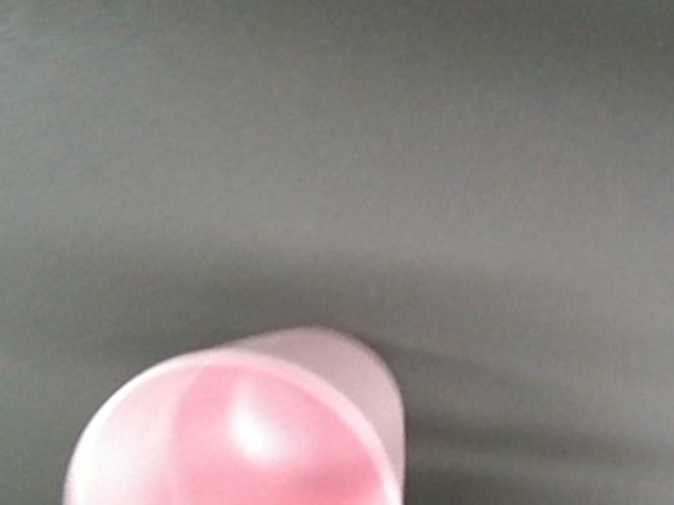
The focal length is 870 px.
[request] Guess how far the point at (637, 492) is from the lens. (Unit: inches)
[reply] The depth is 10.3 in.
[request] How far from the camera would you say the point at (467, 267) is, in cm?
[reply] That's 26.6 cm.
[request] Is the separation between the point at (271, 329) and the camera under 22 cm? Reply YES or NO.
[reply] NO
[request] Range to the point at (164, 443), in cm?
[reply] I'd say 23.9 cm.
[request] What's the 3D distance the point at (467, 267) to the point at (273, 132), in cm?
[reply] Around 7.2 cm.
